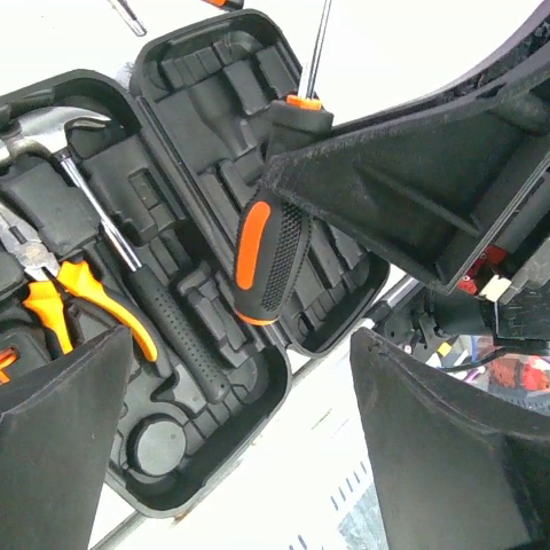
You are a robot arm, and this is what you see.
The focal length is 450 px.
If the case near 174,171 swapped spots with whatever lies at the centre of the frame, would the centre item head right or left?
left

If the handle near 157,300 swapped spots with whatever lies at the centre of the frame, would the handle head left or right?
right

